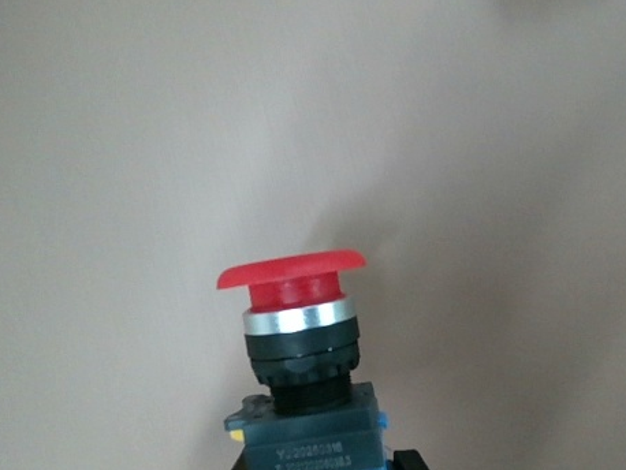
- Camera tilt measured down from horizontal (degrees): 86
